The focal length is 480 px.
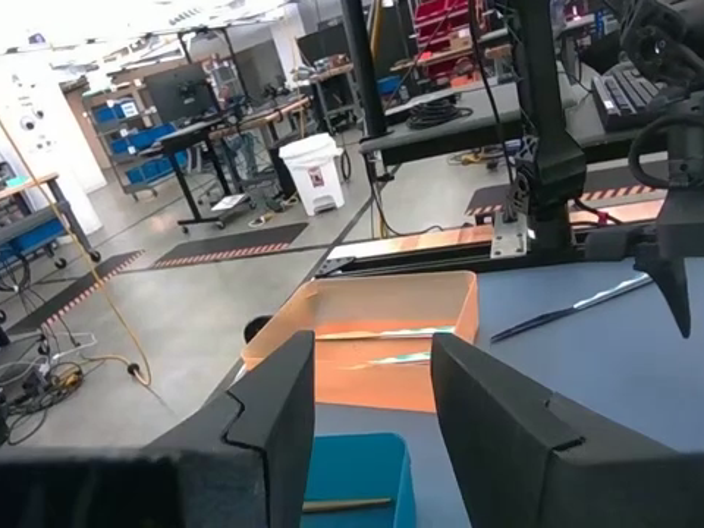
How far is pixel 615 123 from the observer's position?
3.068 feet

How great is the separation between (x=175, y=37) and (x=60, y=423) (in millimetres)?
4555

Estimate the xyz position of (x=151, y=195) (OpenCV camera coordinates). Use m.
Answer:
(-2.634, -0.895, 6.125)

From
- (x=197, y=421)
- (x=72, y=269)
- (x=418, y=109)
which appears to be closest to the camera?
(x=197, y=421)

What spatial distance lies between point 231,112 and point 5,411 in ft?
11.452

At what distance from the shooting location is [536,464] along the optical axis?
0.208ft

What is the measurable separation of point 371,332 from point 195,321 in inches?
103.41

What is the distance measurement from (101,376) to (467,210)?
2.539 metres

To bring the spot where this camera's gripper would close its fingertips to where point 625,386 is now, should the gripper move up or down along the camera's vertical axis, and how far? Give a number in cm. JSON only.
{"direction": "down", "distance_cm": 9.5}

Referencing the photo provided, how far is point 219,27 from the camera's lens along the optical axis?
17.362 ft

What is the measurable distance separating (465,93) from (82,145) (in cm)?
551.0

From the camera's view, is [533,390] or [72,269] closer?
[533,390]

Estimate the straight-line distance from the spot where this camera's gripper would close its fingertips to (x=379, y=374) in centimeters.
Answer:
39.7

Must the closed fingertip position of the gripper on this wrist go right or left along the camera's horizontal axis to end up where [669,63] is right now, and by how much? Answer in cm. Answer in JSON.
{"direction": "right", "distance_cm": 23.6}

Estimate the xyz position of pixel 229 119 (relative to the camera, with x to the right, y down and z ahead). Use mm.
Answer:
(-1296, -1521, 4963)

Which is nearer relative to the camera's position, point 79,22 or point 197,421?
point 197,421

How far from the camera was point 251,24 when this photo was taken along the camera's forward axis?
17.886 feet

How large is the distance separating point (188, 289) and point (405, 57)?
3341 mm

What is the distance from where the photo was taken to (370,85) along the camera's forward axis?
43.79 inches

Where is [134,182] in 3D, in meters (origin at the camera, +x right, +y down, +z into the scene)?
(-2.723, -1.015, 5.807)

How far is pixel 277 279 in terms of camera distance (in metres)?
3.287

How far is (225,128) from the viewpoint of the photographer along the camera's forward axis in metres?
4.830

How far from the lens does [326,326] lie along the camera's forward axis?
27.84 inches

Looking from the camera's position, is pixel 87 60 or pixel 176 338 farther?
pixel 87 60

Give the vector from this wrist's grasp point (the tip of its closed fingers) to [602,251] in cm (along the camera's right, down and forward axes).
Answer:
(22.3, -3.1, 33.4)

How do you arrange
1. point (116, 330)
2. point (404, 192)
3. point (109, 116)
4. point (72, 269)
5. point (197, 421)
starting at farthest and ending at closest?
point (109, 116) > point (72, 269) > point (404, 192) > point (116, 330) > point (197, 421)

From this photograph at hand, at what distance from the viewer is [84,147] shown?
547.2 cm
